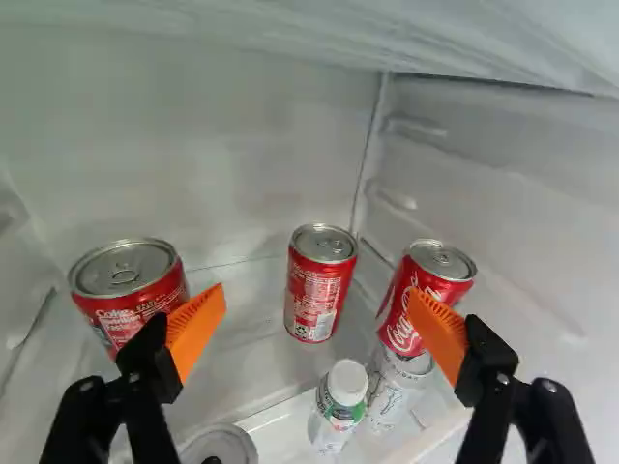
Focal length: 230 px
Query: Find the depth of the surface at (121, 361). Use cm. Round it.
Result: approx. 10 cm
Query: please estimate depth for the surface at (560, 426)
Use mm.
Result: approx. 84 mm
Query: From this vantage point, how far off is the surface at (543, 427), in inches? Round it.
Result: approx. 4 in
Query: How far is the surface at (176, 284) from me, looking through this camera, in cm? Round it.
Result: approx. 15 cm
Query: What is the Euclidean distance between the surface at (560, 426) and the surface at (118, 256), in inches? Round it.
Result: approx. 9 in
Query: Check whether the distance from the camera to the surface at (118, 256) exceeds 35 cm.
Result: no
